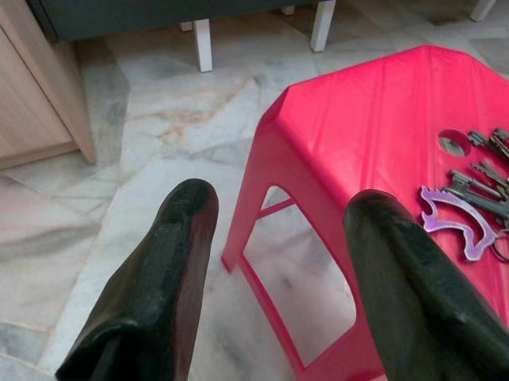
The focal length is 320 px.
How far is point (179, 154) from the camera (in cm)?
83.4
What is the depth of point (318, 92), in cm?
31.5
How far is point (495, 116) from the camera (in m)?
0.314
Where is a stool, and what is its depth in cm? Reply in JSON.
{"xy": [347, 131], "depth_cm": 28.4}
